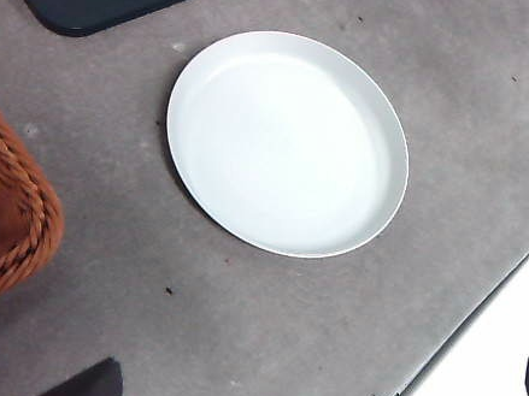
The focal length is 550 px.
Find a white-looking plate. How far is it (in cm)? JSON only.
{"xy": [288, 148], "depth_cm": 42.2}
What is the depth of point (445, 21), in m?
0.541
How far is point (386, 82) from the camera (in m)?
0.486
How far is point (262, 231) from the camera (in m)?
0.391
